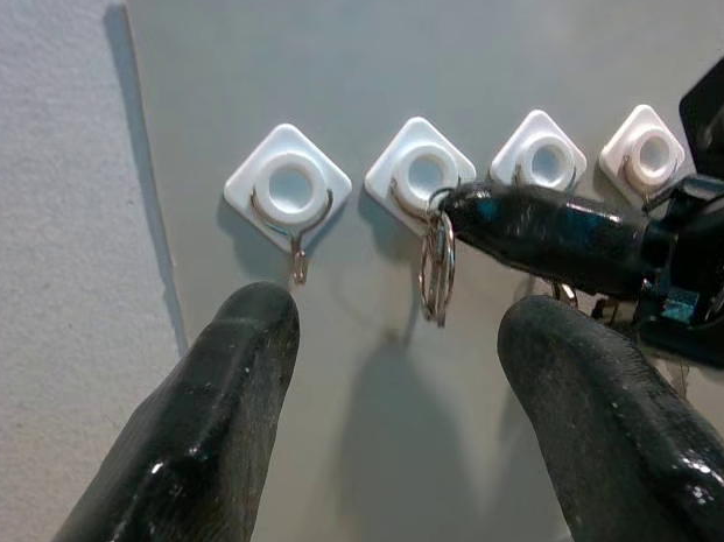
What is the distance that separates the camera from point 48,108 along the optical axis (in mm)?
166

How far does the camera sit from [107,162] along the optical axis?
6.75 inches

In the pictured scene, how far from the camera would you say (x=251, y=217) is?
17.9cm

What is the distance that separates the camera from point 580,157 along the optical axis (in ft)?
0.681

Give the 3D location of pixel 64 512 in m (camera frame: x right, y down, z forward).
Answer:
(-0.115, 0.093, 0.183)

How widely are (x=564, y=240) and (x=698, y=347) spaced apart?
0.050 meters

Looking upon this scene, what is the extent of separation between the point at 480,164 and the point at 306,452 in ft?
0.467

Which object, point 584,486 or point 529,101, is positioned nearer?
point 584,486

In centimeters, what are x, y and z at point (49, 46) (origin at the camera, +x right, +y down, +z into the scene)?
(-10.7, -7.7, 16.4)

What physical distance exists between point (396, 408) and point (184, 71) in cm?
15.8

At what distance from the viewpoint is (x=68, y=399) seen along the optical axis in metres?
0.178

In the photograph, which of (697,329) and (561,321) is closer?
(561,321)

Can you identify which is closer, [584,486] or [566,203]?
[584,486]

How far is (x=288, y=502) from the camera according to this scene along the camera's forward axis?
0.202 metres

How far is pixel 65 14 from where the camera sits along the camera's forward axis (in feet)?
0.537

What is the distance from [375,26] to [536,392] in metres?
0.154

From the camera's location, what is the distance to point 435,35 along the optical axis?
0.626ft

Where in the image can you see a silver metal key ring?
(437,269)
